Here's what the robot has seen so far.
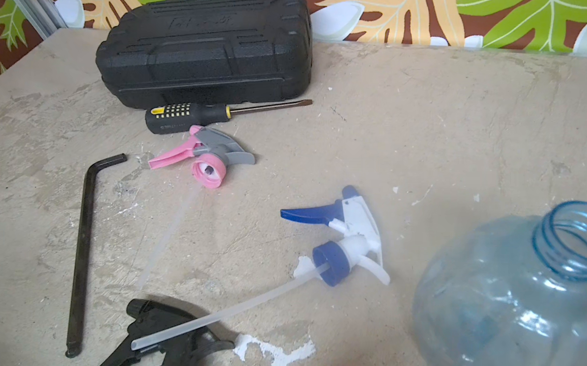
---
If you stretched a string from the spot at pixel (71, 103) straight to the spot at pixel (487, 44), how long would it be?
57.8 cm
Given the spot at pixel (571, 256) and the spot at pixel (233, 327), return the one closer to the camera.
the spot at pixel (571, 256)
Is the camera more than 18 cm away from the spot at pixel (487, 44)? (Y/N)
Y
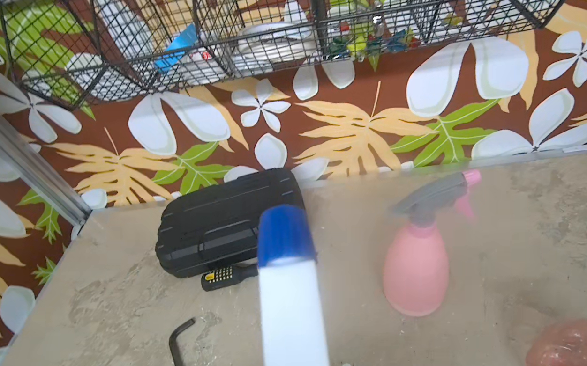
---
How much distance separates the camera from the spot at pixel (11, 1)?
47.2 cm
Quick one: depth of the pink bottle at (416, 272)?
35.8 cm
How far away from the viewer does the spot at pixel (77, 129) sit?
62.9 cm
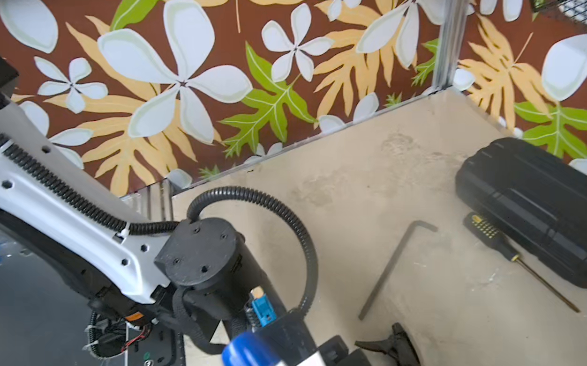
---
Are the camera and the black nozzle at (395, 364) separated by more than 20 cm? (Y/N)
Y
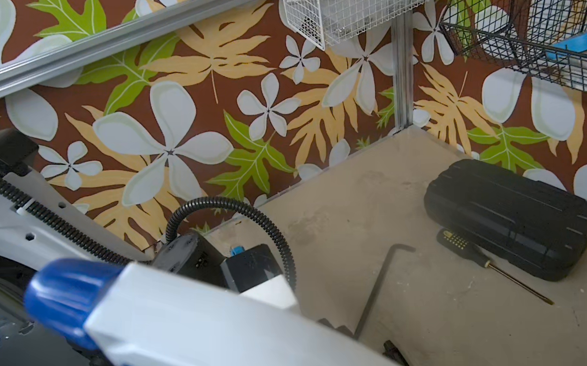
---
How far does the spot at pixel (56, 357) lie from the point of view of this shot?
61.2 cm
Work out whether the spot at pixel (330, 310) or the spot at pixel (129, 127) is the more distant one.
the spot at pixel (129, 127)
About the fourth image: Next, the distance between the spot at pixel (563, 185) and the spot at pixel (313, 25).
53.4 cm
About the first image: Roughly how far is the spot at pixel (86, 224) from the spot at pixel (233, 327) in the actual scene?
18.8 cm
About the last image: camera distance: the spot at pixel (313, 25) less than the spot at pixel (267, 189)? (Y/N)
Y
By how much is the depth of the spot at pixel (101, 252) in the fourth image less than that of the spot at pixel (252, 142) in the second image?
33.5 cm
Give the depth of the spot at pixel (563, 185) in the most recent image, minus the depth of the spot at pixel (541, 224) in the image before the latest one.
12.5 cm
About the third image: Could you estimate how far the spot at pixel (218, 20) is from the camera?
58.9 cm
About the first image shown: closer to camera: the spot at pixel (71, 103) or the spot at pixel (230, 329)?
the spot at pixel (230, 329)
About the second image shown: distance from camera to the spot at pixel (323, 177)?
66.4 cm
